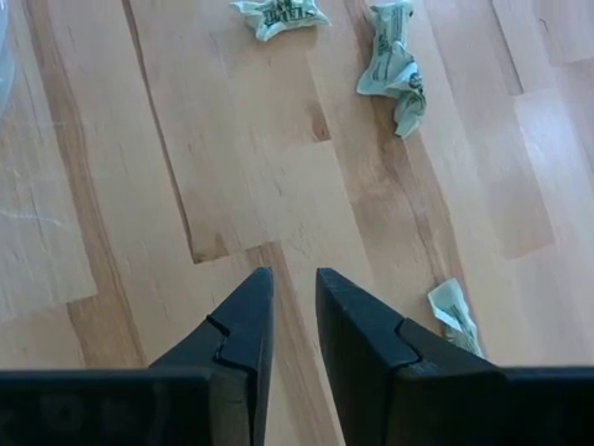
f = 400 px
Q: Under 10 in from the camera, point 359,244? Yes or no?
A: yes
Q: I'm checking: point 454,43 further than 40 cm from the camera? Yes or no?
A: no
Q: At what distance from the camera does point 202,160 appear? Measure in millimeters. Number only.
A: 193
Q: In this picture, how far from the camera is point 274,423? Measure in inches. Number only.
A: 7.5
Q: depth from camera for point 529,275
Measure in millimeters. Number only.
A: 255
